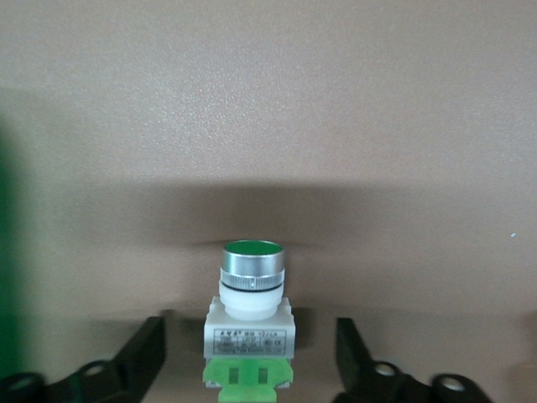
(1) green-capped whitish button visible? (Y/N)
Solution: Y
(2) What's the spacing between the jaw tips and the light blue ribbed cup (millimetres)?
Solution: I don't see any light blue ribbed cup in this image.
